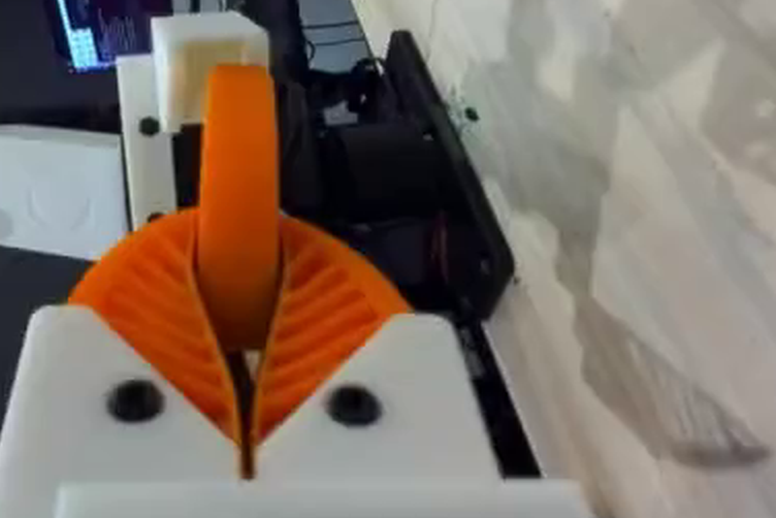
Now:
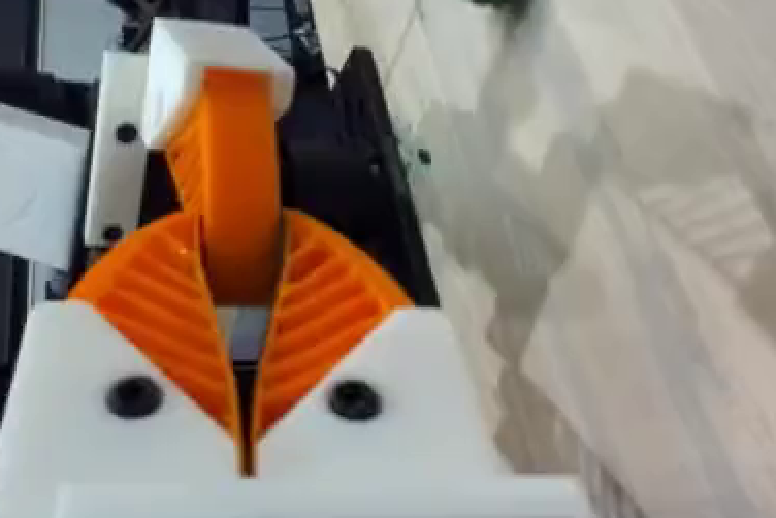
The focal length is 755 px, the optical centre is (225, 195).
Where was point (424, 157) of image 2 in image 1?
[471, 116]
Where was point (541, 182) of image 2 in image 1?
[575, 108]
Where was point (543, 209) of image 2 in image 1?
[582, 132]
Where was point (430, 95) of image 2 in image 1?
[466, 55]
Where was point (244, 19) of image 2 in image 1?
[300, 40]
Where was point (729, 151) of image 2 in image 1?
[728, 19]
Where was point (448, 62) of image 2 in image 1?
[475, 20]
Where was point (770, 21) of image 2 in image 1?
out of view
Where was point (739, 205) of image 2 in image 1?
[748, 67]
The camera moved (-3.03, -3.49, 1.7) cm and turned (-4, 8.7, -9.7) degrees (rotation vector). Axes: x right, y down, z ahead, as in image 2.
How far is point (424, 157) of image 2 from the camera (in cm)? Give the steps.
In image 1: (471, 116)
Lens distortion: small
Without the rotation = (471, 116) rotated by (4, -8.7, 9.7) degrees = (365, 98)
Shift in x = 365 − 424 = -59 px
Pixels from centre = 365 − 225 = 140 px
Depth = (focal length × move right − pixels from centre × move ahead) / shift = (755 × (-3.03) − 140 × 1.7) / (-59) = (-2287.65 − 238) / (-59) = -2525.65 / (-59) = 42.8 cm
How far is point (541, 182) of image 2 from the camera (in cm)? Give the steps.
In image 1: (575, 108)
Lens distortion: small
Without the rotation = (575, 108) rotated by (4, -8.7, 9.7) degrees = (460, 109)
Shift in x = 460 − 541 = -81 px
Pixels from centre = 460 − 225 = 235 px
Depth = (focal length × move right − pixels from centre × move ahead) / shift = (755 × (-3.03) − 235 × 1.7) / (-81) = (-2287.65 − 399.5) / (-81) = -2687.15 / (-81) = 33.2 cm
